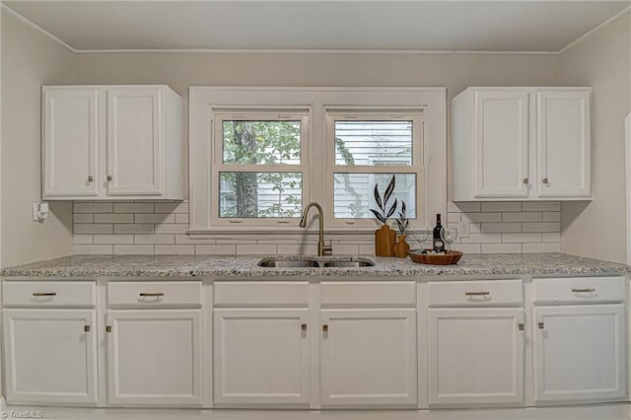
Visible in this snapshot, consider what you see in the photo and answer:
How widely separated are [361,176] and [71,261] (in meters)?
2.06

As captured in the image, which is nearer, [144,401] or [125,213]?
[144,401]

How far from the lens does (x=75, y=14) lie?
94.0 inches

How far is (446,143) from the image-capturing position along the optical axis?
9.63 ft

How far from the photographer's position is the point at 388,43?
2805mm

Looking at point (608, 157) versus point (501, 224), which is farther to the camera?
point (501, 224)

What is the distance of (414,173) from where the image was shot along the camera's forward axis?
2.97 metres

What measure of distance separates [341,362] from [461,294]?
30.9 inches

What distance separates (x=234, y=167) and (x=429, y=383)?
1.93 metres

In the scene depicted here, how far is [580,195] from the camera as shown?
8.58 feet

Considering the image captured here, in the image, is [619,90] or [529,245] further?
[529,245]

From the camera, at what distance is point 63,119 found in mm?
2598

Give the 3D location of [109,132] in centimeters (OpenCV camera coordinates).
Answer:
(-133, -50, 258)

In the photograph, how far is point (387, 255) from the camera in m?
2.81

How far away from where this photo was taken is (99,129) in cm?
259

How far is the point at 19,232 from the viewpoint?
2.44m

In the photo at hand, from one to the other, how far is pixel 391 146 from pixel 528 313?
1.43m

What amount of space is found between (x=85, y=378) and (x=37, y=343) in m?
0.33

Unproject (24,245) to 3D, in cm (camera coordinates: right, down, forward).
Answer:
(-180, 22, 247)

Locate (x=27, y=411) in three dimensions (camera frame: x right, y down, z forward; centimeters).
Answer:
(-168, 117, 232)

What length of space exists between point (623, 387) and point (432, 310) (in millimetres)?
1215
